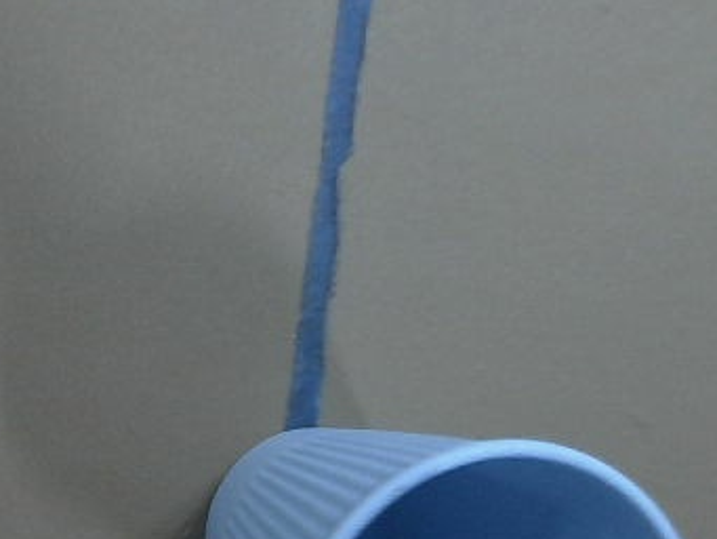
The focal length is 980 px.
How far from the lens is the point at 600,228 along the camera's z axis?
300mm

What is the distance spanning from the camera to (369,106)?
0.897ft

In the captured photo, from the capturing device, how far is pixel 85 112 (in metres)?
0.245

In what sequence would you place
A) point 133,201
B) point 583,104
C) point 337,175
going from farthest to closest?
1. point 583,104
2. point 337,175
3. point 133,201

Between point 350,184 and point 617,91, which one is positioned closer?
point 350,184

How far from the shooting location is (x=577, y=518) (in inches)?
7.64

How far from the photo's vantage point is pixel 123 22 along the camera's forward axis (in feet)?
0.816

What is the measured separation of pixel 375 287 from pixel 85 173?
0.085 metres

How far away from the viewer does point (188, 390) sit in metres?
0.255

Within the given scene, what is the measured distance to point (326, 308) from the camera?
269 millimetres

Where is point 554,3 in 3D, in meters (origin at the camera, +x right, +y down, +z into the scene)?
(0.058, -0.079, 0.294)

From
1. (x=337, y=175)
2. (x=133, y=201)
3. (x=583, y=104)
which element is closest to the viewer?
(x=133, y=201)

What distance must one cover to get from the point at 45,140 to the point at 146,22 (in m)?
0.041

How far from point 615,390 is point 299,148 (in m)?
0.121

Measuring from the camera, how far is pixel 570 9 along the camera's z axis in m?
0.296

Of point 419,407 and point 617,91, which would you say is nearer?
point 419,407

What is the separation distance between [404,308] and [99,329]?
8.5 cm

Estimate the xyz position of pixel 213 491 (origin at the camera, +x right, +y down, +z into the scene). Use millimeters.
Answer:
(-38, 58, 258)

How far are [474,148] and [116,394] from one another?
12.2cm

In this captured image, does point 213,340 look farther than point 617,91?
No

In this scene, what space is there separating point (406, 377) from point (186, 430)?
6.4cm

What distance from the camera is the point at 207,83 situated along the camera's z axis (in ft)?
0.842

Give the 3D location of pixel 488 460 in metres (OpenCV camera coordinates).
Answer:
(0.023, 0.034, 0.180)
